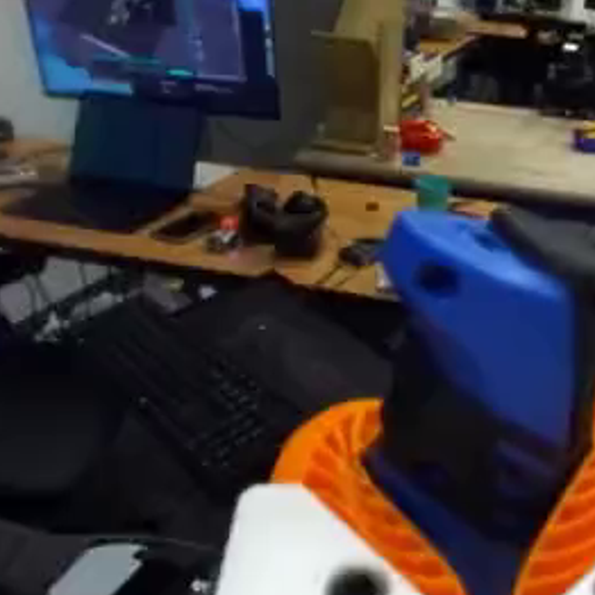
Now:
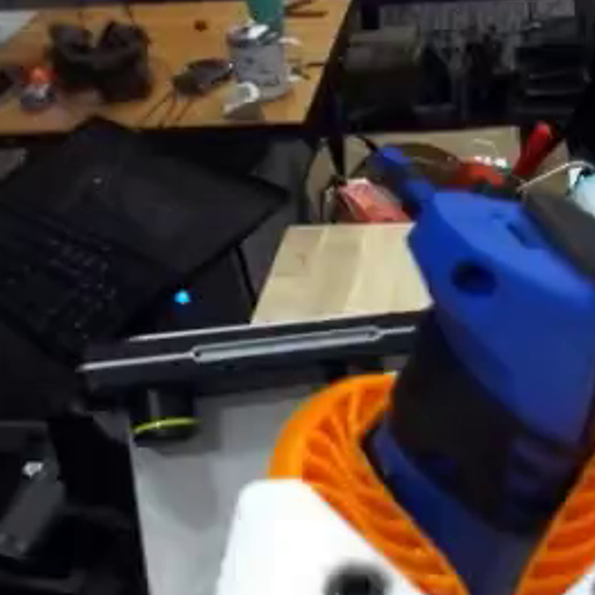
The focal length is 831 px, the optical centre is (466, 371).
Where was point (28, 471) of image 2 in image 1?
[195, 586]
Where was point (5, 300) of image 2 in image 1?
[162, 417]
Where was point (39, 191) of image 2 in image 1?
[211, 327]
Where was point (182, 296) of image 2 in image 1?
hidden
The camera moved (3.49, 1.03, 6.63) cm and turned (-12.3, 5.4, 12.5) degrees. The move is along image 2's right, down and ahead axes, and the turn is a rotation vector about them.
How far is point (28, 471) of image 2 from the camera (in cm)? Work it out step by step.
In image 1: (195, 586)
Lens distortion: small
Corrected for the turn = (195, 586) rotated by (12.3, -5.4, -12.5) degrees = (153, 469)
Parallax in x = 153 - 28 = 125 px
Pixels from centre = 153 - 466 = -313 px
Depth = (focal length × move right - pixels from centre × move ahead) / parallax = (831 × 3.49 - (-313) × 6.63) / 125 = (2900.19 - (-2075.19)) / 125 = 4975.38 / 125 = 39.8 cm
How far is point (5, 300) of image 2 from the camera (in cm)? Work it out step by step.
In image 1: (162, 417)
Lens distortion: small
Corrected for the turn = (162, 417) rotated by (12.3, -5.4, -12.5) degrees = (68, 314)
Parallax in x = 68 - 5 = 63 px
Pixels from centre = 68 - 466 = -398 px
Depth = (focal length × move right - pixels from centre × move ahead) / parallax = (831 × 3.49 - (-398) × 6.63) / 63 = (2900.19 - (-2638.74)) / 63 = 5538.93 / 63 = 87.9 cm
